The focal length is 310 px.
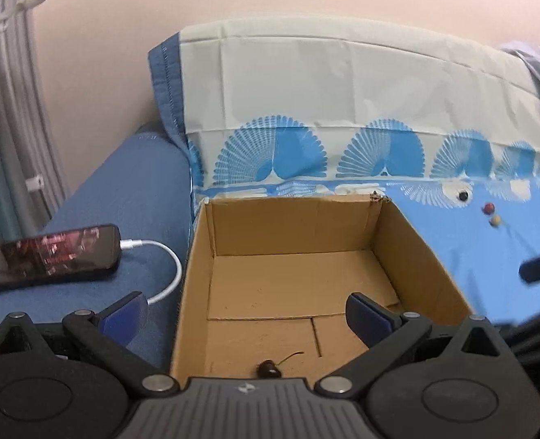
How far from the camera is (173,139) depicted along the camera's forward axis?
2.121ft

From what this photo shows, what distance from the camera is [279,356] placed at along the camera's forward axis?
0.332 m

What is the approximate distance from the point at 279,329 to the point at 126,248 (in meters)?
0.209

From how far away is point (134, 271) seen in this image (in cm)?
27.6

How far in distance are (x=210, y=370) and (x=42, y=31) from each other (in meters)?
1.031

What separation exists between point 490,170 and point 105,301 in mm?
1063

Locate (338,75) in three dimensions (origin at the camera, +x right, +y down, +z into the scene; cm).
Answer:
(17.0, -34.4, 66.0)

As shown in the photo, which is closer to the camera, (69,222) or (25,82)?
(69,222)

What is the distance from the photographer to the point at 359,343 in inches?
13.66

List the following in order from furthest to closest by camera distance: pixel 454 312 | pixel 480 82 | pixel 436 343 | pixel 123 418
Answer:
pixel 480 82 → pixel 454 312 → pixel 436 343 → pixel 123 418

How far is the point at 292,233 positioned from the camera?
473mm

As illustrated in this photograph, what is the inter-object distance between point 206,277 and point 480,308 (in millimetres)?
438

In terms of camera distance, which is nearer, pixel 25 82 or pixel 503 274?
pixel 503 274

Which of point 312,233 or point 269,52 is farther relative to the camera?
point 269,52

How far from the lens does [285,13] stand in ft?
2.319

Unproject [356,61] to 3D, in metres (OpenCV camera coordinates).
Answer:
(0.218, -0.385, 0.653)

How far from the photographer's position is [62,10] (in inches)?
23.12

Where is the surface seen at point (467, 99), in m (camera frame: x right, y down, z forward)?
(0.596, -0.356, 0.713)

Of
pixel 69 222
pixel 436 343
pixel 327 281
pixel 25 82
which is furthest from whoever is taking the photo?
pixel 25 82

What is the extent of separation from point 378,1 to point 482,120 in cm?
47.8

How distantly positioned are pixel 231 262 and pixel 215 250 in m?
0.031

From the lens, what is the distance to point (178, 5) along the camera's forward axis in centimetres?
65.9

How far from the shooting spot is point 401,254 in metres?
0.403
